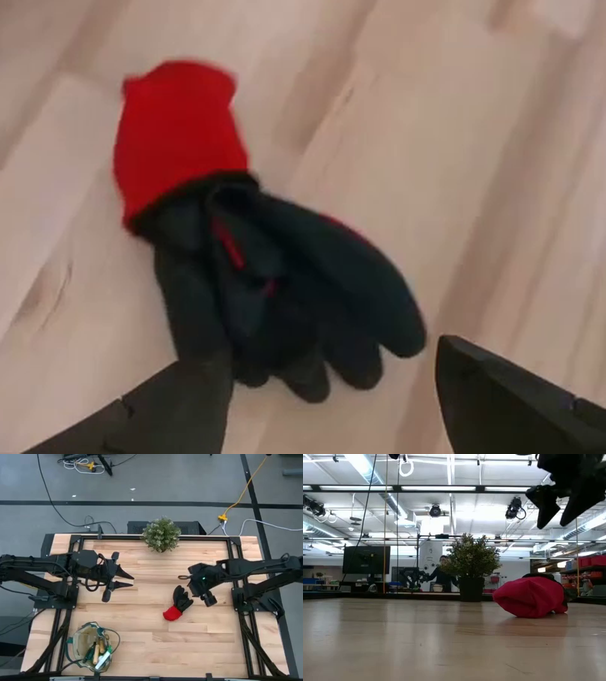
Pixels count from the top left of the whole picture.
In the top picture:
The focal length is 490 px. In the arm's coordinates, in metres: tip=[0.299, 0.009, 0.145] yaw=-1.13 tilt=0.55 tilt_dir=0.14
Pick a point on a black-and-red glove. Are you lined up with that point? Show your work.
Black-and-red glove: at (252, 271)
Spot straight below the gripper: (266, 357)
Offset right in the image ≈ -0.009 m
Offset up in the image ≈ 0.037 m
Image right, in the arm's axes = (cos(yaw), sin(yaw)) = (cos(-1.13), sin(-1.13)) = (0.427, -0.904)
Image up, in the arm's axes = (-sin(yaw), cos(yaw)) = (0.904, 0.427)
Move = offset right · image right + offset up · image up = -0.009 · (0.427, -0.904) + 0.037 · (0.904, 0.427) = (0.030, 0.024) m
Target = tip + move = (0.299, 0.009) + (0.030, 0.024) = (0.329, 0.033) m
Length of the move = √(0.030² + 0.024²) = 0.038 m
Lined up (within 0.02 m)? 0.038 ≥ 0.02, so no
